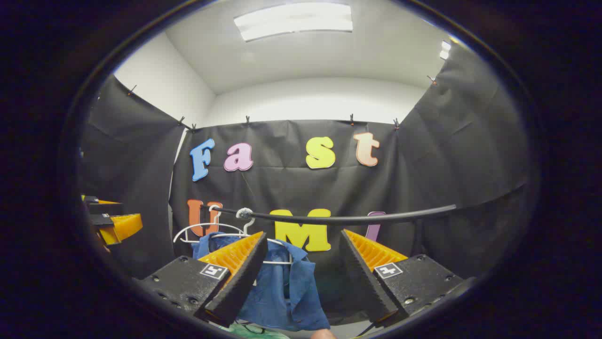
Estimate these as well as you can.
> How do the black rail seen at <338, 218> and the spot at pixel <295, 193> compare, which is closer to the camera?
black rail seen at <338, 218>
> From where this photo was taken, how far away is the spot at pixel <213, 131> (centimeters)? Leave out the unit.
97.4
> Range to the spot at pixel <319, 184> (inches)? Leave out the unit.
34.4
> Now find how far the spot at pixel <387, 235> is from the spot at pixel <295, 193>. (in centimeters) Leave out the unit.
64.9
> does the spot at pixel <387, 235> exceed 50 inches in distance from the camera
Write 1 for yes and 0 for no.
0
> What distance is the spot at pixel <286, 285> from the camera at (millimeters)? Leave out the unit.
326
